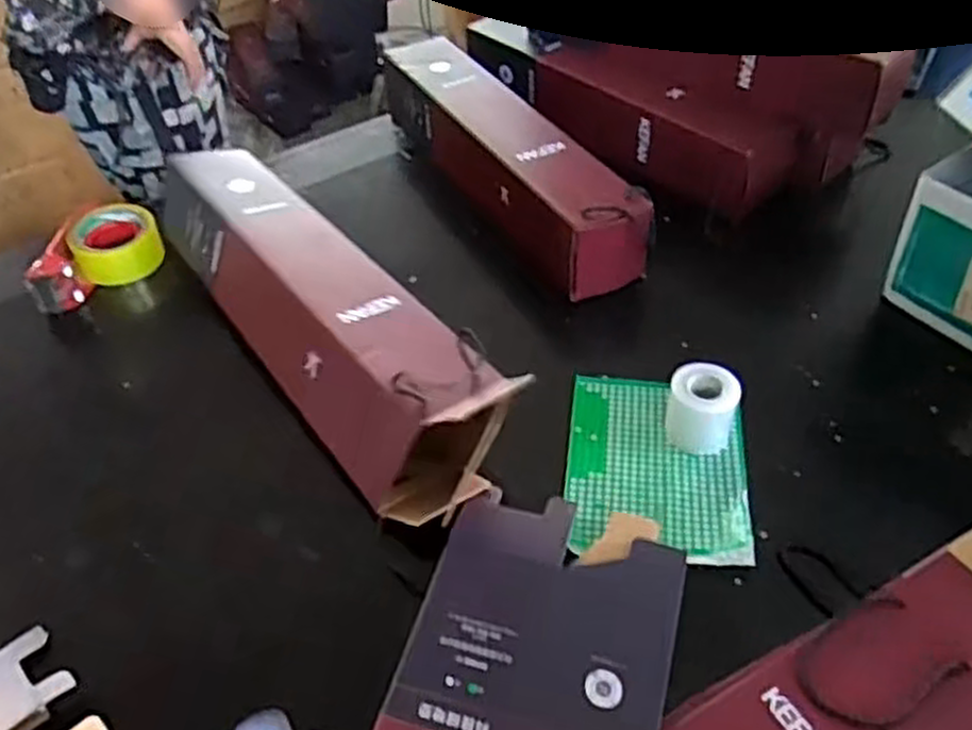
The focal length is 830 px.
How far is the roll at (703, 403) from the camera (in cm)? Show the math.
Opposite edges: (703, 362), (703, 455)
True span ≈ 9.0 cm
Span in pixels = 455 - 362 = 93 px
Distance = focal length × true span / span in pixels = 830 × 9.0 / 93 = 80.3 cm
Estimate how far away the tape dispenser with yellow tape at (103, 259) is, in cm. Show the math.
Opposite edges: (24, 285), (158, 226)
True span ≈ 17.6 cm
Span in pixels = √((158 - 24)² + (285 - 226)²) = 146 px
Distance = focal length × true span / span in pixels = 830 × 17.6 / 146 = 100.1 cm
